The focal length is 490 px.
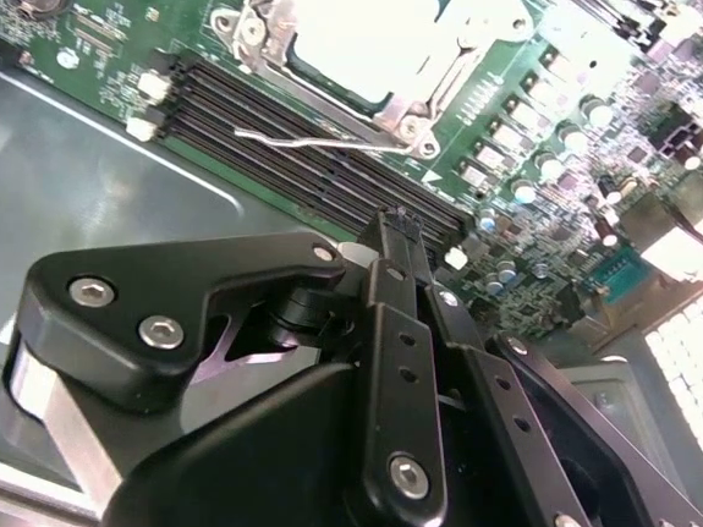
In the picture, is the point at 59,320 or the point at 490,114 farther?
the point at 490,114

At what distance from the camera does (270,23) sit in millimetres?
177

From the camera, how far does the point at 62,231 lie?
0.540 feet

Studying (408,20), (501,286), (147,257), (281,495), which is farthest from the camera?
(501,286)

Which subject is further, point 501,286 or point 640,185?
point 501,286

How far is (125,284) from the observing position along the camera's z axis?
0.252 feet

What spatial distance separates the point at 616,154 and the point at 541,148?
3.1 centimetres

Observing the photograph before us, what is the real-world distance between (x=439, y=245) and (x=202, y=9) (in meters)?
0.138

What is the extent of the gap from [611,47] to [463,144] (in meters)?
0.062

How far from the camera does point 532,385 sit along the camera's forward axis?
0.108 metres

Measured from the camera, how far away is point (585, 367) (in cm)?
20.3

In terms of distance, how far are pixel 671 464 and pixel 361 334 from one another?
0.142 meters

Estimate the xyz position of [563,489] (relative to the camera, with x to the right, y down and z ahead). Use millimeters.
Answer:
(32, 34, 72)

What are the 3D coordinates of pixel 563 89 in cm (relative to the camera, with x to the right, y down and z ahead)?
(8.0, -6.6, 18.3)

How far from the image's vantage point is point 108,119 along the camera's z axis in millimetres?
214

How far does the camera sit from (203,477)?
0.190 feet

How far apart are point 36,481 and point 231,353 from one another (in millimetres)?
53

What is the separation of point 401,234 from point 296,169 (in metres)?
0.082

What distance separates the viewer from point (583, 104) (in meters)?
0.186

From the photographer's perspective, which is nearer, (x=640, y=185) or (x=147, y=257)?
(x=147, y=257)

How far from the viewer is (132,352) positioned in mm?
67

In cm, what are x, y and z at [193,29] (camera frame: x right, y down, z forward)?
(-6.1, -9.0, 18.7)

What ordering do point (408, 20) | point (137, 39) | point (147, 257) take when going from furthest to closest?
point (137, 39), point (408, 20), point (147, 257)
